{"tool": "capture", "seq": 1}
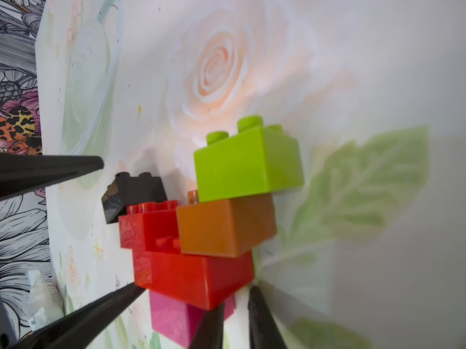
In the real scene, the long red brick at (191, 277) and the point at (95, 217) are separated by 23 centimeters, point to point.
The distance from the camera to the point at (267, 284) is 10 centimeters.
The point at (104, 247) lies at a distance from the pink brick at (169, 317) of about 18 centimeters.
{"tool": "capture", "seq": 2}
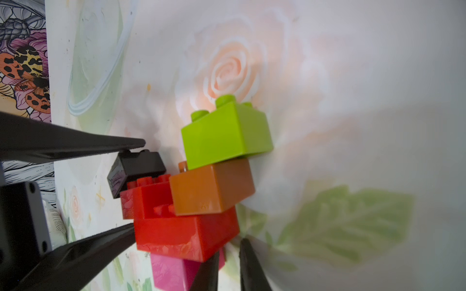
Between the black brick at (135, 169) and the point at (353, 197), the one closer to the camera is the point at (353, 197).
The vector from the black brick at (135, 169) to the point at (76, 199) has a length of 30 centimeters.
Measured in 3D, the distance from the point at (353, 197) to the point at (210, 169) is 6 centimeters.
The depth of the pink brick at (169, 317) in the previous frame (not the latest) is 10 centimeters.
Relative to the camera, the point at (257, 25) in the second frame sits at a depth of 9 centimeters.
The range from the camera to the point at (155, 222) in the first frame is 12 centimeters.
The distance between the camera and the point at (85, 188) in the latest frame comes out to 28 centimeters.
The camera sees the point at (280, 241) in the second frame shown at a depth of 9 centimeters.
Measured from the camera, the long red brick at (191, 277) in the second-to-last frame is 8 centimeters away.
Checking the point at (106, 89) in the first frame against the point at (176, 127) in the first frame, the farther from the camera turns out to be the point at (106, 89) in the first frame.
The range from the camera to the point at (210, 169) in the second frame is 8 centimeters.
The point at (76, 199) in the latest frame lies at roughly 32 centimeters from the camera.
